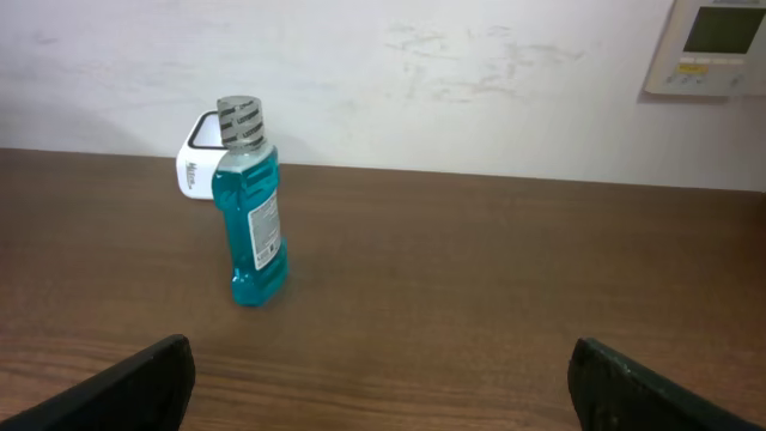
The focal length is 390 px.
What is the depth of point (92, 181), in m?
0.561
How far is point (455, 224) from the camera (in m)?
0.487
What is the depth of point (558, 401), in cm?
27.6
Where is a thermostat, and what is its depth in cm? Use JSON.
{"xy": [709, 64], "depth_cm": 51.8}
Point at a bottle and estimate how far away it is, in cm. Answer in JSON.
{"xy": [245, 178], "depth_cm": 28.7}
